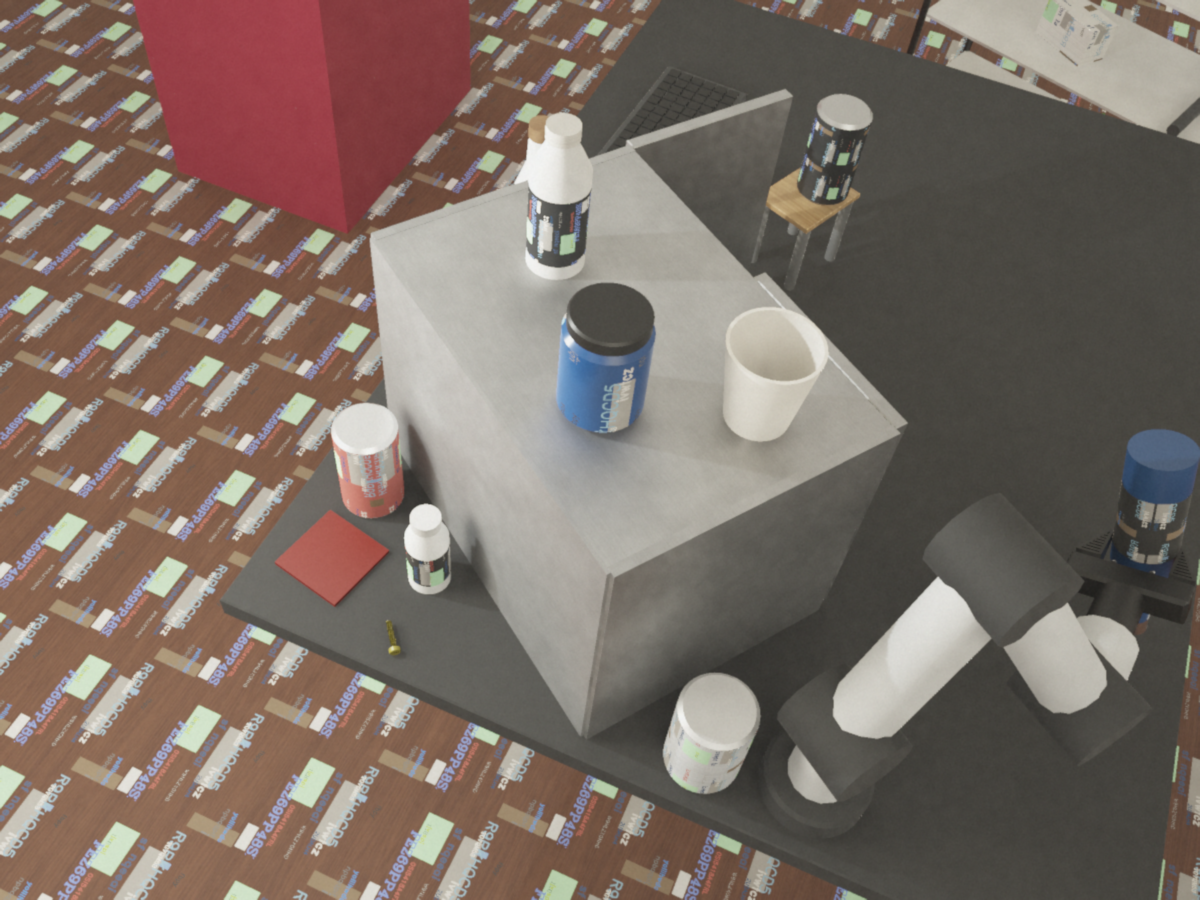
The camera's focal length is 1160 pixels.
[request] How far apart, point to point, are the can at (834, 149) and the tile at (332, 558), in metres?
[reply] 0.74
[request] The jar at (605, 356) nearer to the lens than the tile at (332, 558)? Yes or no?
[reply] yes
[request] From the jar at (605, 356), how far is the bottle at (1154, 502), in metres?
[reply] 0.54
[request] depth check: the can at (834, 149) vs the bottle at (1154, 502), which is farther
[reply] can
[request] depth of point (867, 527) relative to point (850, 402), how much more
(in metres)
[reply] 0.29
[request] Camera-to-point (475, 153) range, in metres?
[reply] 2.72
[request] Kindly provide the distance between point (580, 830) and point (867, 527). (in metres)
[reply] 0.77
